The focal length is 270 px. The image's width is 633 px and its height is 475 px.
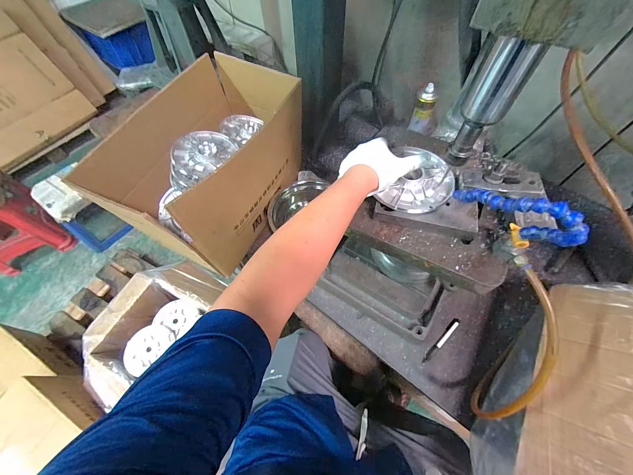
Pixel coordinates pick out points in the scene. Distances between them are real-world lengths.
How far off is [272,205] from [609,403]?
2.509ft

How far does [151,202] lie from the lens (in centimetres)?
72.8

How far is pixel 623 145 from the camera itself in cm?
80.7

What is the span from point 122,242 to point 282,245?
1.627 metres

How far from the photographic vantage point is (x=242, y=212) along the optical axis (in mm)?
650

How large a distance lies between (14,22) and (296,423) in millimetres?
2439

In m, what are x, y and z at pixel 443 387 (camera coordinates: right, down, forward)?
(0.277, 0.329, 0.584)

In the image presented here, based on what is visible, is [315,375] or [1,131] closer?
[315,375]

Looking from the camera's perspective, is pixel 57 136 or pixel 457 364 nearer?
pixel 457 364

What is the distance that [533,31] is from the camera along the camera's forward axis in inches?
8.30

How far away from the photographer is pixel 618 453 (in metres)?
0.367

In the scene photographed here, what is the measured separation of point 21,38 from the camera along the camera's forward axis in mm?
1489

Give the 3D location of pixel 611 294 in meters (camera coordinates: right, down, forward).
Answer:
(0.543, 0.105, 0.491)

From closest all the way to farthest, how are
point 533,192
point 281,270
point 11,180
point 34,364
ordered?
1. point 281,270
2. point 533,192
3. point 34,364
4. point 11,180

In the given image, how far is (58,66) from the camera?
163.9 cm

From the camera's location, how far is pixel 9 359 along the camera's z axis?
93.2cm

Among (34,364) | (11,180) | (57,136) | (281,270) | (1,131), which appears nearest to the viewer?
(281,270)

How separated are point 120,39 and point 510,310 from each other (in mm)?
2528

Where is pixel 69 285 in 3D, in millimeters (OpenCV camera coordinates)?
(-1332, 256, 1436)

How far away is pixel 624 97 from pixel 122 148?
4.334ft

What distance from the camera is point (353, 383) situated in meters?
1.113

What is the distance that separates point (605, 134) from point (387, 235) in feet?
3.004
